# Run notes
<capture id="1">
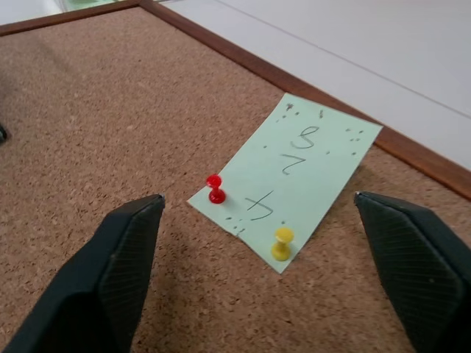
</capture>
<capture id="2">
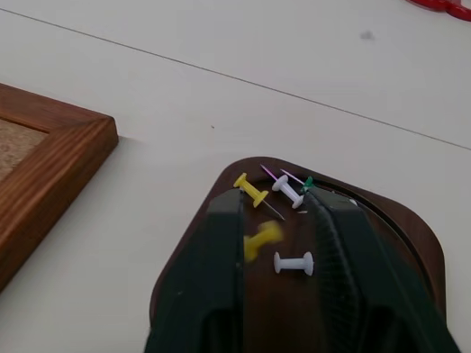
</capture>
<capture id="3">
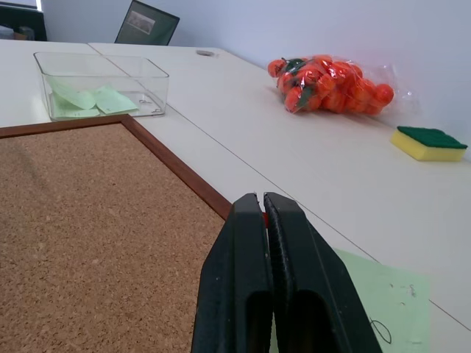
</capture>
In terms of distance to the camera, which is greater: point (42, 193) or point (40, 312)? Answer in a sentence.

Between point (42, 193) and point (40, 312), the more distant from the lens is point (42, 193).

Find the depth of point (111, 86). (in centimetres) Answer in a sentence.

In this image, the depth of point (111, 86) is roughly 35.5 cm.

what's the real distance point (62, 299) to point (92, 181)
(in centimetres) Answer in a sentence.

A string stretched from point (62, 299) to point (92, 181) would measure 10.9 cm.

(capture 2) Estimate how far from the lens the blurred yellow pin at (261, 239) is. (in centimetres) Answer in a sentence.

The blurred yellow pin at (261, 239) has a depth from the camera of 14.6 cm.

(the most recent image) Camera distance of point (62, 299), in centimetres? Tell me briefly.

Along the camera's viewing axis, point (62, 299) is 15.4 cm out.

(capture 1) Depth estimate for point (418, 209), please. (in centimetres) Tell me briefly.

The camera is separated from point (418, 209) by 7.8 cm.

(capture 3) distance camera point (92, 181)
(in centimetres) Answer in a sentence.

The distance between the camera and point (92, 181) comes out to 24.1 cm.

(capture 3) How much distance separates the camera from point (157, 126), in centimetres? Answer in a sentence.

From the look of it, point (157, 126) is 38.6 cm from the camera.

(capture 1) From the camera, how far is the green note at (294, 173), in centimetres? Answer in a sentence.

The distance between the camera and the green note at (294, 173) comes out to 13.4 cm.

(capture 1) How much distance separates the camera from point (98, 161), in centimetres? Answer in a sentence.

From where the picture was taken, point (98, 161) is about 14.4 cm away.

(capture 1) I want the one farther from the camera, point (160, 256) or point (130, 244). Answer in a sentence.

Of point (160, 256) and point (130, 244), the one sitting further away is point (160, 256).

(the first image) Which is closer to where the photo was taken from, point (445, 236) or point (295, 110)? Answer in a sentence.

In the depth comparison of point (445, 236) and point (295, 110), the closer one is point (445, 236).

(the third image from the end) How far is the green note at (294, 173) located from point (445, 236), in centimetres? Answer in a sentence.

Taking depth into account, the green note at (294, 173) and point (445, 236) are 7.1 cm apart.

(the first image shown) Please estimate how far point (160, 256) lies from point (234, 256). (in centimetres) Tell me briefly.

Going straight from point (160, 256) to point (234, 256) covers 2.8 cm.

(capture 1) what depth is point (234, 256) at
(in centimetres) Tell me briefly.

The range from the camera to point (234, 256) is 11.1 cm.

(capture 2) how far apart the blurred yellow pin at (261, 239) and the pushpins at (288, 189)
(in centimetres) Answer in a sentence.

The distance of the blurred yellow pin at (261, 239) from the pushpins at (288, 189) is about 2.7 cm.

